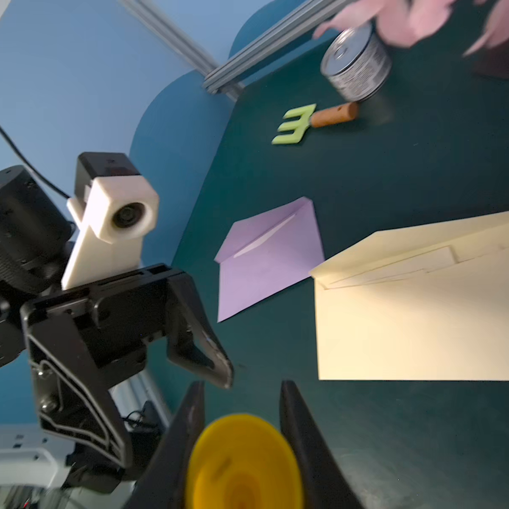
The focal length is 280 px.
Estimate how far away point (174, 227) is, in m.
0.764
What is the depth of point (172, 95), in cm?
72.3
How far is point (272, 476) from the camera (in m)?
0.068
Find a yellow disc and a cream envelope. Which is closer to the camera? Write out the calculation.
Yellow disc: pixel (243, 467), depth: about 7.1 cm
Cream envelope: pixel (466, 299), depth: about 24.2 cm
Depths: 7.1 < 24.2
Closer: yellow disc
